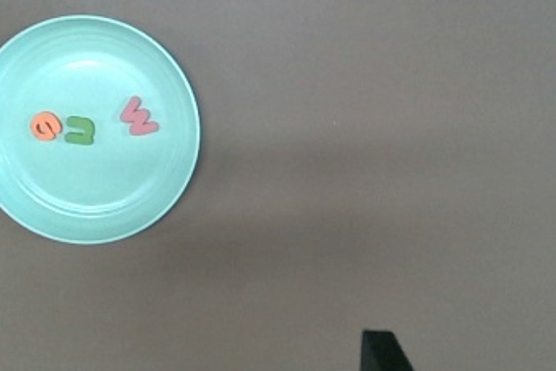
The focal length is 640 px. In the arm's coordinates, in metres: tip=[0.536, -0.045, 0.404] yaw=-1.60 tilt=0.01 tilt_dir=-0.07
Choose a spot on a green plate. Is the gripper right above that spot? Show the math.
Green plate: at (22, 183)
Spot straight below the gripper: (205, 133)
Offset right in the picture ≈ -0.162 m
Offset up in the picture ≈ -0.041 m
Picture right, in the arm's axes = (cos(yaw), sin(yaw)) = (cos(-1.60), sin(-1.60)) = (-0.029, -1.000)
Picture up, in the arm's axes = (-sin(yaw), cos(yaw)) = (1.000, -0.029)
Move = offset right × picture right + offset up × picture up = -0.162 × (-0.029, -1.000) + (-0.041) × (1.000, -0.029) = (-0.036, 0.163) m
Target = tip + move = (0.536, -0.045) + (-0.036, 0.163) = (0.500, 0.118) m
Distance to move = √((-0.036)² + 0.163²) = 0.167 m
Lined up (within 0.02 m)? 0.167 ≥ 0.02, so no
